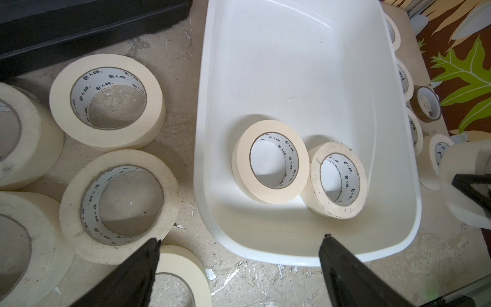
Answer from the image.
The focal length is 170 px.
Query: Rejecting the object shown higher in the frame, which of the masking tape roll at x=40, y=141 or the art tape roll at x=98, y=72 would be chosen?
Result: the masking tape roll
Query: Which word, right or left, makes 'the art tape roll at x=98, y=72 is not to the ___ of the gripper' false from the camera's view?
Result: left
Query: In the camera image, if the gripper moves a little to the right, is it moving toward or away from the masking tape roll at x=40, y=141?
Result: away from
